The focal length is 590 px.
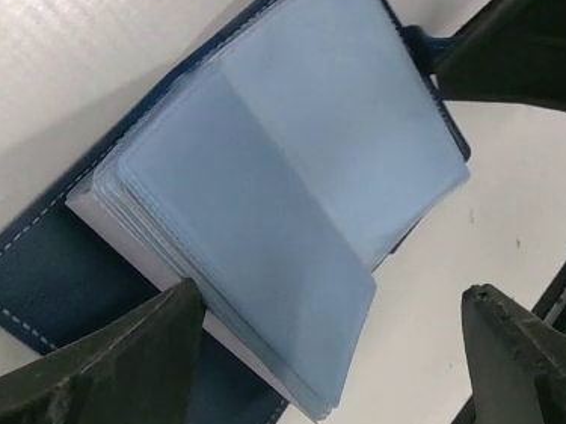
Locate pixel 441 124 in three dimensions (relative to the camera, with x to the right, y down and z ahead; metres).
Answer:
(0.058, -0.032, 0.213)

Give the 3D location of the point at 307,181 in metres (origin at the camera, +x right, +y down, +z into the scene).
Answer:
(0.008, -0.010, 0.188)

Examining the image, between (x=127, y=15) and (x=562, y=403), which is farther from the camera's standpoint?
(x=127, y=15)

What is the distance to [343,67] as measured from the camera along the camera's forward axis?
0.624 ft

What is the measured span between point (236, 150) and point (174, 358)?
0.209 feet

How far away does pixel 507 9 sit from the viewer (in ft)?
0.544

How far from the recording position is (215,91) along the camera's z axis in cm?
16.7

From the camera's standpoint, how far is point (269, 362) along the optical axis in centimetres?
16.2

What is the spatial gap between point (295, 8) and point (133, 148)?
0.071 metres

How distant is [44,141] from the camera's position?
6.67 inches

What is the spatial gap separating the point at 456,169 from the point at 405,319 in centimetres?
6.6

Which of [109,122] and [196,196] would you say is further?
[109,122]

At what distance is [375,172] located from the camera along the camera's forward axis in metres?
0.203

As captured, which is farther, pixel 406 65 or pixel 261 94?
pixel 406 65

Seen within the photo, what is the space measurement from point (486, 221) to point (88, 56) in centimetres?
17.5

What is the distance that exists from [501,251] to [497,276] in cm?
1.2

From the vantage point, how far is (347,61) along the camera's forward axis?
191mm

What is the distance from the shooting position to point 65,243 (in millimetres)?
171

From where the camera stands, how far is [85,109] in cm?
17.3

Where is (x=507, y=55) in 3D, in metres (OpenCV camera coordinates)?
(0.070, -0.049, 0.176)

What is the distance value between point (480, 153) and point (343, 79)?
92mm

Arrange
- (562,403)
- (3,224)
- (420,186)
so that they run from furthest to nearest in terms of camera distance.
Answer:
1. (420,186)
2. (3,224)
3. (562,403)

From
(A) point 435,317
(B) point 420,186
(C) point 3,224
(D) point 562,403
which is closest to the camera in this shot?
(D) point 562,403
